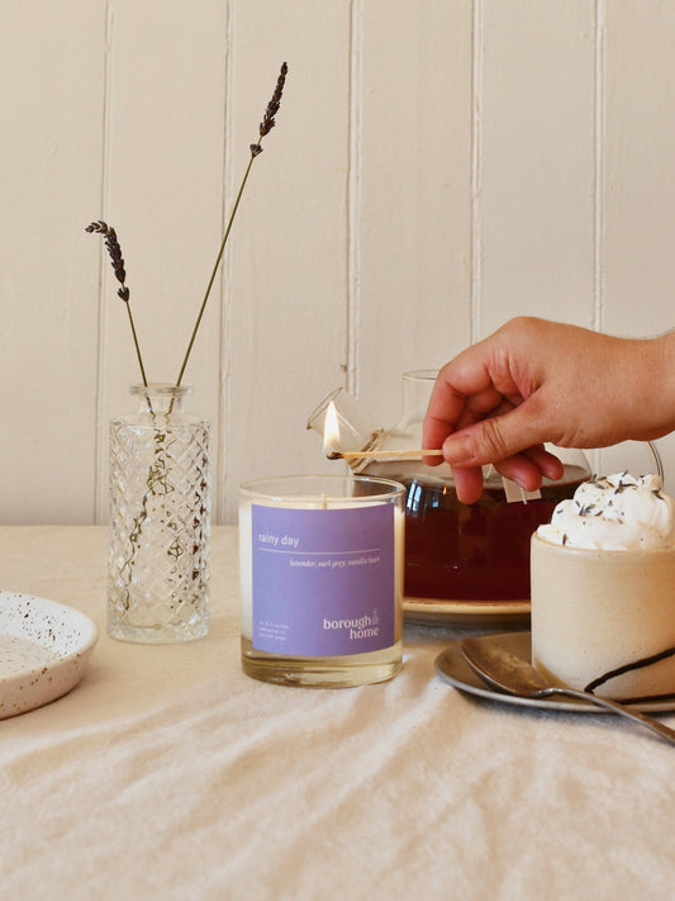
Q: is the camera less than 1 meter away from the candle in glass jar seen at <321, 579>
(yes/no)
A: yes
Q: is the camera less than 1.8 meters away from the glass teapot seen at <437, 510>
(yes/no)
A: yes
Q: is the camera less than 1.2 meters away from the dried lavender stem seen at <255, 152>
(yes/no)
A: yes
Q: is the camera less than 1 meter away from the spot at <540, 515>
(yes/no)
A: yes
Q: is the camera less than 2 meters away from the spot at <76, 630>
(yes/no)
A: yes
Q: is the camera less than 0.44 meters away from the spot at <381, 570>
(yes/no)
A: no
